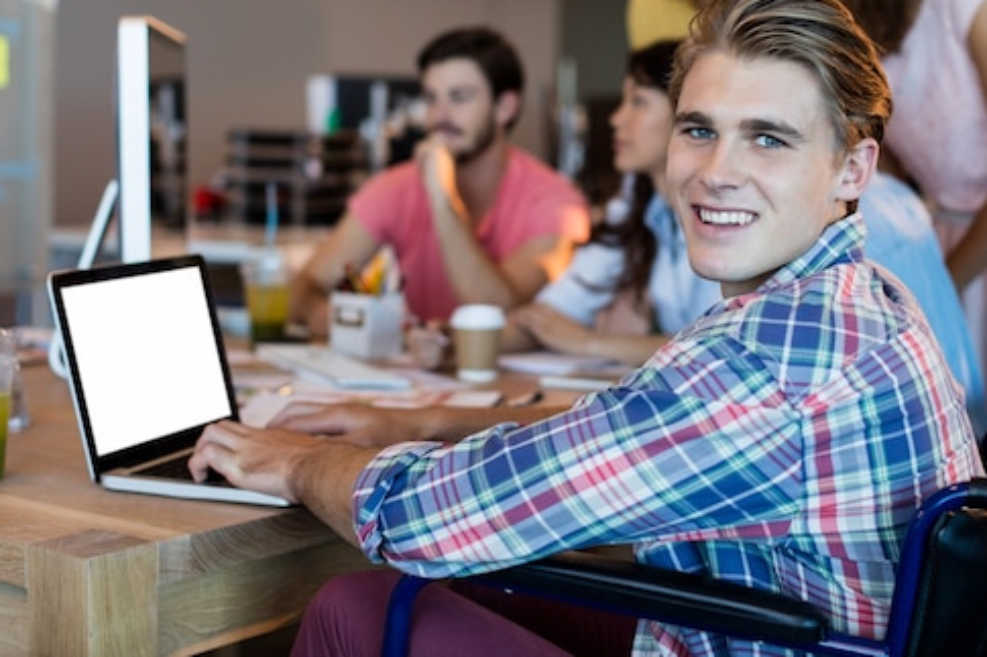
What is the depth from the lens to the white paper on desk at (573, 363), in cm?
266.6
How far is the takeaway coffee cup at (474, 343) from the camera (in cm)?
253.1
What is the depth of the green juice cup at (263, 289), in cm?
285.0
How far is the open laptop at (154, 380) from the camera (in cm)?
177.2
